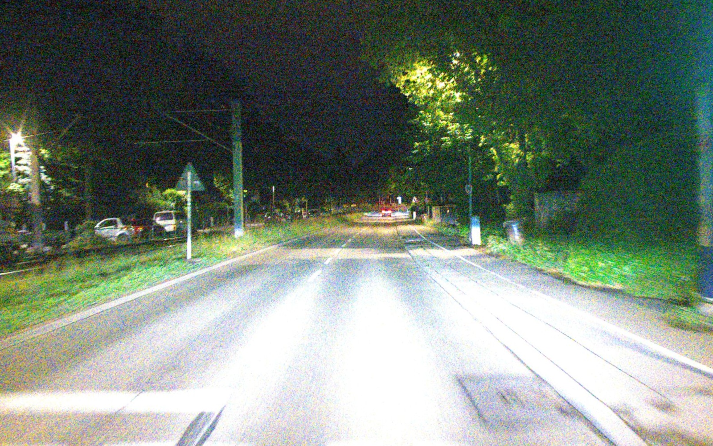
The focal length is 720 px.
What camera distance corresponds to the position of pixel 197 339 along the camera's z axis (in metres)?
8.79

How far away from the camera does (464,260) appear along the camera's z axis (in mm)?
20944

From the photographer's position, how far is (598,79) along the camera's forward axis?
23.5m

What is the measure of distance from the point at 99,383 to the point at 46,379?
573 millimetres

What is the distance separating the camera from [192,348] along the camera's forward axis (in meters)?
8.18

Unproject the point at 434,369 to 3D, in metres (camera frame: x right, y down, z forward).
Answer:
(0.78, 1.39, 7.17)

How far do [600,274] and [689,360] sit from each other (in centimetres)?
664

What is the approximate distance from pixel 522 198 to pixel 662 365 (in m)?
21.4

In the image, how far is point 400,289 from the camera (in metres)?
14.4

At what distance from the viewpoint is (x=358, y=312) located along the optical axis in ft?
36.1

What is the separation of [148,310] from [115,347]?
3.35 m

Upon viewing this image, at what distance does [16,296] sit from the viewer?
12.6m

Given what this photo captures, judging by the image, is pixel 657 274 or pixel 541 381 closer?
pixel 541 381

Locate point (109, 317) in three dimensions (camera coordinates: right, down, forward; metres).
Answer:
(-3.59, 1.31, 10.58)

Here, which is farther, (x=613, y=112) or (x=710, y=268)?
(x=613, y=112)

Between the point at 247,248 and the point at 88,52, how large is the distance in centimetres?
1476

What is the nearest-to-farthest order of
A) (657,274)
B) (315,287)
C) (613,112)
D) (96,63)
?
1. (657,274)
2. (315,287)
3. (613,112)
4. (96,63)

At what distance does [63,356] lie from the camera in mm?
7850

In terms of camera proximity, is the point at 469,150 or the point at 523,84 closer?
the point at 523,84

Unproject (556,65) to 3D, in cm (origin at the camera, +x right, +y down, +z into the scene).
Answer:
(647, -483, 2304)

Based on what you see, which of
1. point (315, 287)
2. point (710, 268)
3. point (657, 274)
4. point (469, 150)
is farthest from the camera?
point (469, 150)

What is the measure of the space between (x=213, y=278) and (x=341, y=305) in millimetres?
5882

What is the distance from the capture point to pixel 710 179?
8.50m
